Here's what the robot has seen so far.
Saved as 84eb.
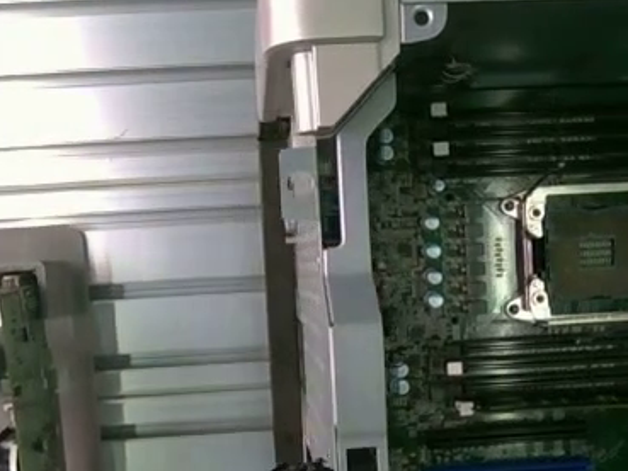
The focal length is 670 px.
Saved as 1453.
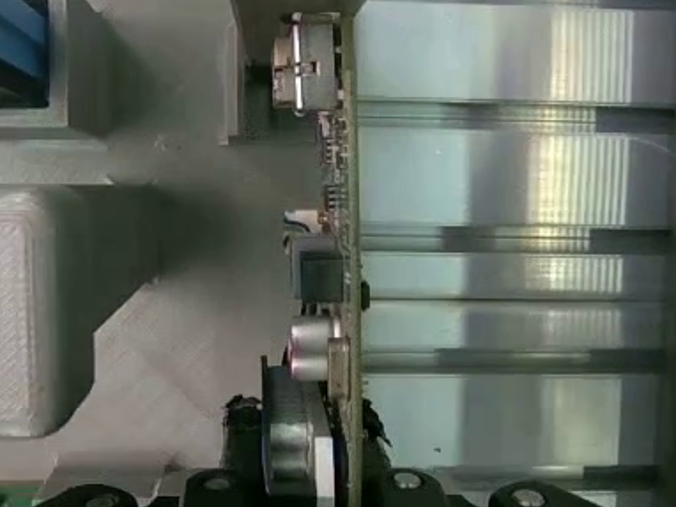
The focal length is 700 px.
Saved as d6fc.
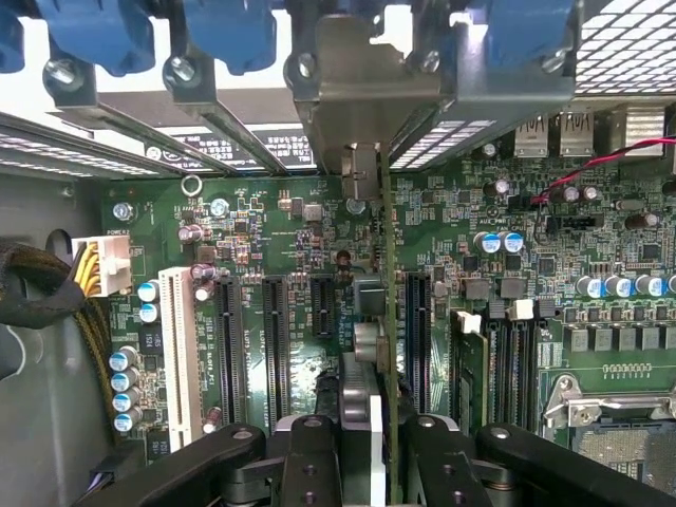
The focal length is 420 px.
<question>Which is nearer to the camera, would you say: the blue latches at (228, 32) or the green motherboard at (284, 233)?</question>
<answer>The blue latches.</answer>
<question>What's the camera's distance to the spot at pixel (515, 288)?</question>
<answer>About 0.177 metres.</answer>
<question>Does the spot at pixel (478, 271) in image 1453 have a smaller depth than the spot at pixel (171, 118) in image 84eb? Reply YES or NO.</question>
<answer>YES.</answer>
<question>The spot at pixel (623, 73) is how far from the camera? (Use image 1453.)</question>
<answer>About 0.230 metres.</answer>
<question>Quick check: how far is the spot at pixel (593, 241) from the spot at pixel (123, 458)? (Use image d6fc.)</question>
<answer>About 0.222 metres.</answer>
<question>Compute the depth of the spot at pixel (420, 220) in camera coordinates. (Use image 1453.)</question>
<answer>About 0.227 metres.</answer>
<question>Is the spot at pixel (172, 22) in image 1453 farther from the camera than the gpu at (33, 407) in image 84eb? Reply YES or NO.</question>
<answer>NO.</answer>
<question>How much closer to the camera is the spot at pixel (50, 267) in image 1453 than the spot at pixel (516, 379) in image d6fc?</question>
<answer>0.110 metres.</answer>
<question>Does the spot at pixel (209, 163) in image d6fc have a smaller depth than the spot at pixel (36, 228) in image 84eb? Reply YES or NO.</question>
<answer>YES.</answer>
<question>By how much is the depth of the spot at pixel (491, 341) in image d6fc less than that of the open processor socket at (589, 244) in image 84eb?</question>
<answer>0.191 metres.</answer>
